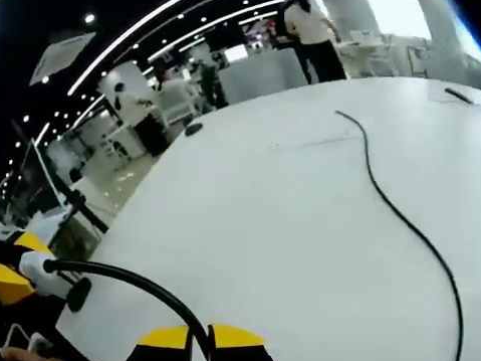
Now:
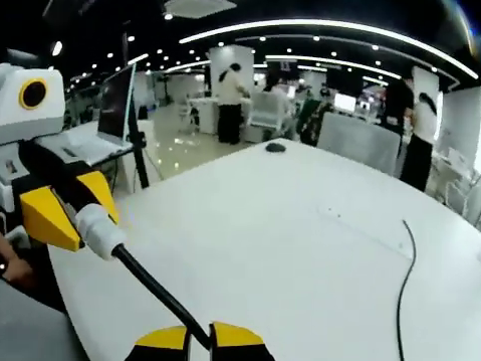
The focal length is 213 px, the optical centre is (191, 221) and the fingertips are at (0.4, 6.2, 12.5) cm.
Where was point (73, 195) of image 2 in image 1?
[14, 256]
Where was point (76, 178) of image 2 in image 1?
[14, 244]
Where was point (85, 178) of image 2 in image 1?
[20, 240]
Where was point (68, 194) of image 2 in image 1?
[11, 257]
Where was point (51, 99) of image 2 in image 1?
out of view
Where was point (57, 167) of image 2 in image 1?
[0, 246]
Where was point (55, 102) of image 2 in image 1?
out of view
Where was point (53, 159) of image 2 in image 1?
out of view
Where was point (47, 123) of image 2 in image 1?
out of view
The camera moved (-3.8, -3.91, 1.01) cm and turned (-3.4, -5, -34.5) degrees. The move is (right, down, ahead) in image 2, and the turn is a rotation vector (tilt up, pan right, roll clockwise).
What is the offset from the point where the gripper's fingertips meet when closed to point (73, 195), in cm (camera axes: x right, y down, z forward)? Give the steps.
Match in image 1: (14, 256)
Lens distortion: too large to triangulate
Depth by eye ≈ 13.1 cm
Right of the camera ≈ -8.2 cm
Down from the camera ≈ -1.8 cm
Offset = (right, down, depth) − fingertips = (-8.2, -1.8, 13.1) − (0.4, 6.2, 12.5) = (-8.6, -8.0, 0.6) cm
Would the fingertips close on that exact spot? no
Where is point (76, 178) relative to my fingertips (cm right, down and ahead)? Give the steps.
Match in image 1: (14, 244)
Lens distortion: too large to triangulate
Depth by eye ≈ 13.1 cm
Right of the camera ≈ -8.0 cm
Down from the camera ≈ -3.0 cm
Offset = (right, down, depth) − fingertips = (-8.0, -3.0, 13.1) − (0.4, 6.2, 12.5) = (-8.4, -9.2, 0.6) cm
Would the fingertips close on that exact spot? no
